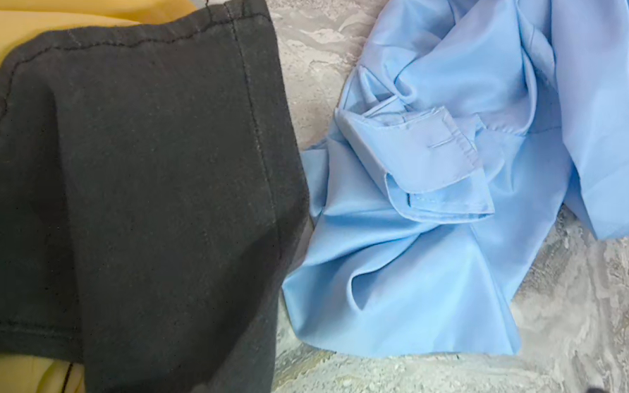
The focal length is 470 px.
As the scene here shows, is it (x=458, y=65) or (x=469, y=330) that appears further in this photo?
(x=458, y=65)

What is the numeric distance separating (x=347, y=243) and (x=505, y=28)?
17.8 centimetres

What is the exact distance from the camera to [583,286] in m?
0.33

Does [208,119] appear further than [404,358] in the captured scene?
No

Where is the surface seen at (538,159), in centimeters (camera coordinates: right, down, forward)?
(16.6, -2.6, 32.9)

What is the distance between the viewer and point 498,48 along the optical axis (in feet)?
1.02

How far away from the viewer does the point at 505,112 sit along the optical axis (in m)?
0.33

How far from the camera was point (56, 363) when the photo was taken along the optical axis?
0.736 feet

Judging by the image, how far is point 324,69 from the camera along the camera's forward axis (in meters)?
0.34

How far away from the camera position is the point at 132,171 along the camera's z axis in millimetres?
206

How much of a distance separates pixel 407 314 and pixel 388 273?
0.96 inches

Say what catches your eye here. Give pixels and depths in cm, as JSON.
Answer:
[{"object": "black garment", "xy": [104, 182], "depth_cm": 20.1}]

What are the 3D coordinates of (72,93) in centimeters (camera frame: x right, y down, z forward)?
(-9.1, -3.9, 20.0)

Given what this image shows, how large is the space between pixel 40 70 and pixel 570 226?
340mm

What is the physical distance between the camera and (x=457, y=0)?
0.36 metres

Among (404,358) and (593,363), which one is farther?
(593,363)

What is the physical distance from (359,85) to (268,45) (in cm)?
10.7

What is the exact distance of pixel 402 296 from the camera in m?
0.27
